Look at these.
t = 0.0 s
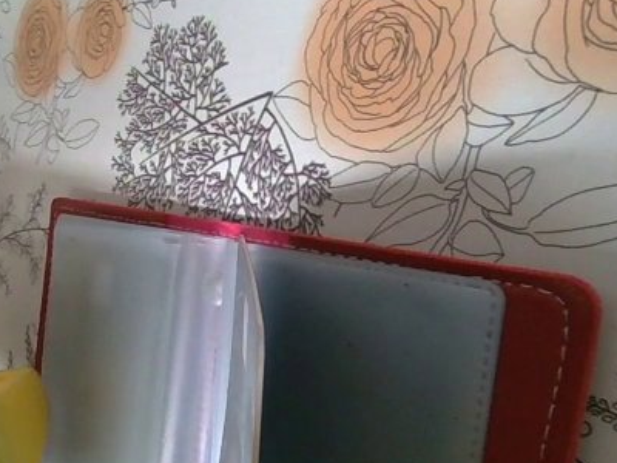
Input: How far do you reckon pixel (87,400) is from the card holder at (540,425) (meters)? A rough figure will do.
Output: 0.12 m
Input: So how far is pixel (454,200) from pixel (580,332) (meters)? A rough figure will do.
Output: 0.03 m
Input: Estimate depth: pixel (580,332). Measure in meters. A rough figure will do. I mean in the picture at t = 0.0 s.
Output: 0.09 m
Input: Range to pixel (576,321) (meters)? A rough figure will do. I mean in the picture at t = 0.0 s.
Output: 0.09 m
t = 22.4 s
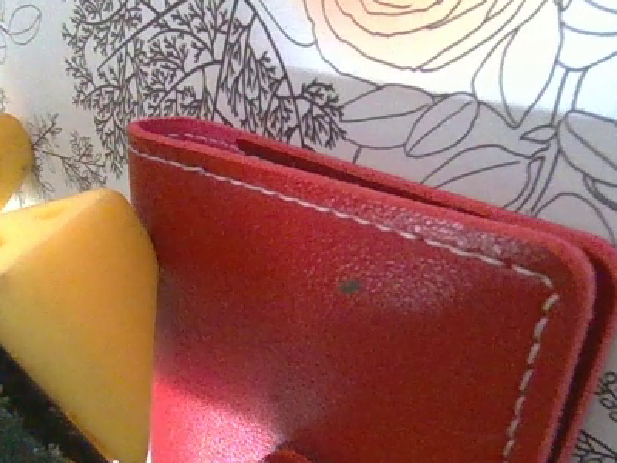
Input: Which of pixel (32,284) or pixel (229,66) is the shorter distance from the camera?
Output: pixel (32,284)
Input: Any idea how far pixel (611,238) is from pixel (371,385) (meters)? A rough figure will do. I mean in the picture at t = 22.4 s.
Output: 0.03 m
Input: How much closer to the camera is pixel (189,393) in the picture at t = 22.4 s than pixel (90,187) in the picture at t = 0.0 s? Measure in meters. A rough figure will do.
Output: 0.08 m
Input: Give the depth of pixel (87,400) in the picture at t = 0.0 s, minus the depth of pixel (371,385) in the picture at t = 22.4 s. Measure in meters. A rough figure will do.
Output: 0.08 m
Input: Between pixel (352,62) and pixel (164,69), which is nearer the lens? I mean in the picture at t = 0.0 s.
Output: pixel (352,62)
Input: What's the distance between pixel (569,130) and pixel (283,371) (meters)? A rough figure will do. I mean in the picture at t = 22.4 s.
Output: 0.05 m
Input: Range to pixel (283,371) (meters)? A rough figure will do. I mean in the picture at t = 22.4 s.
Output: 0.08 m
